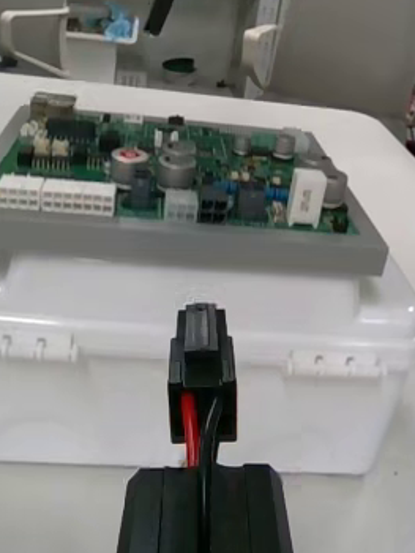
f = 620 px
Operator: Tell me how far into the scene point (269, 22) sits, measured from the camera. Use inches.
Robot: 103.0
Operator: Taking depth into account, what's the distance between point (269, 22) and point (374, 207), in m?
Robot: 2.165
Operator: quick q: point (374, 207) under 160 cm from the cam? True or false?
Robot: True
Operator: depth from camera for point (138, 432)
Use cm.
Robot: 33.5
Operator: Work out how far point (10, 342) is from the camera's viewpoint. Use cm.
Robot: 29.0
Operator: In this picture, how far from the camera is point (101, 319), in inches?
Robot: 11.4
